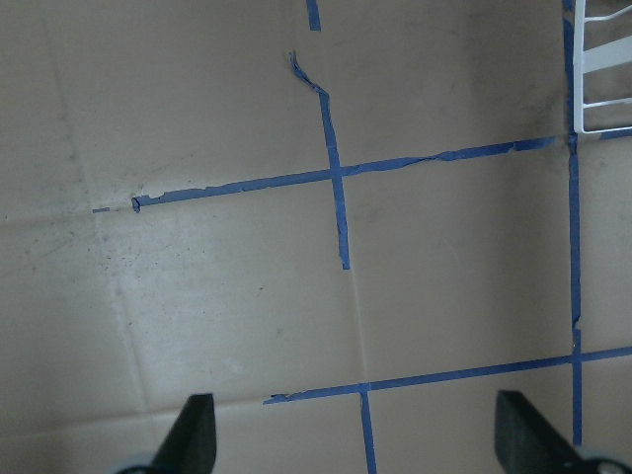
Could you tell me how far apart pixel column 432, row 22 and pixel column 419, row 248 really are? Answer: Estimated: 0.220 m.
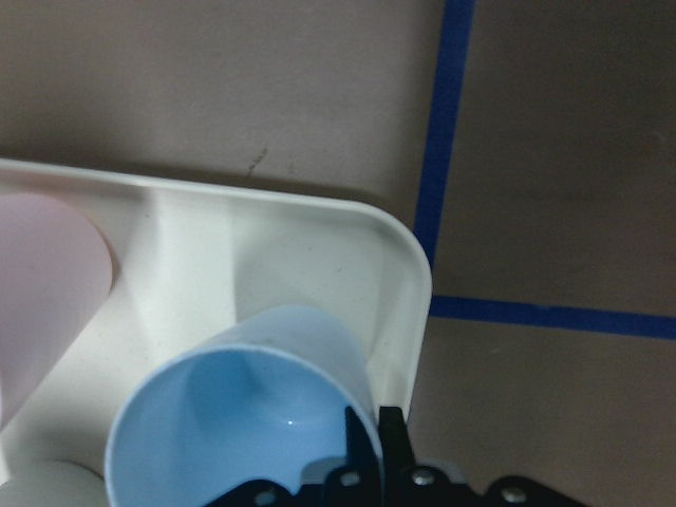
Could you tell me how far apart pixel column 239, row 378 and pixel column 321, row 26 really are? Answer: Estimated: 0.140 m.
